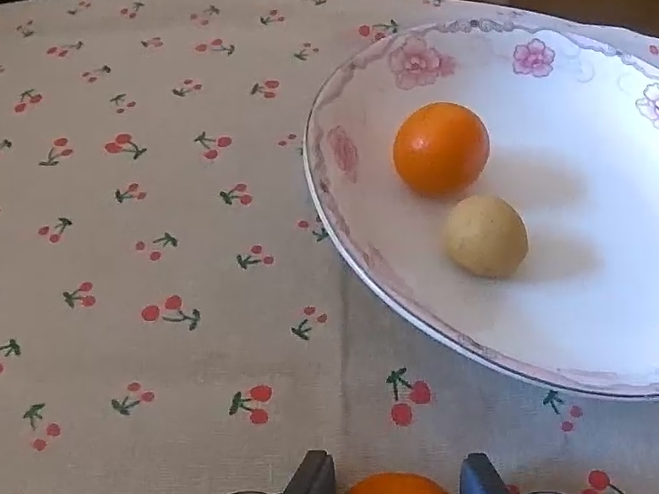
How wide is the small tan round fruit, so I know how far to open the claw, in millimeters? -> Looks like 28 mm.
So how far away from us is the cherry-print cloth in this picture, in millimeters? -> I'd say 191 mm.
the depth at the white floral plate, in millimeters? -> Estimated at 220 mm.
